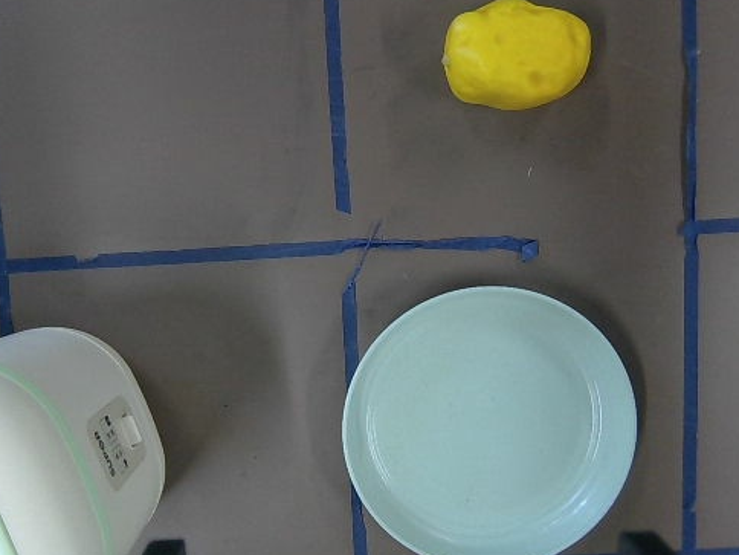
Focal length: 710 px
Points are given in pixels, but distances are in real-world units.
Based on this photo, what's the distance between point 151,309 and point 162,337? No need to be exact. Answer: Around 2 cm.
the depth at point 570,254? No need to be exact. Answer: Around 49 cm.
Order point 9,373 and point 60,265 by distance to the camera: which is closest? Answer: Point 9,373.
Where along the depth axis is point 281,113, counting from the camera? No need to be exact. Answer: Around 48 cm.
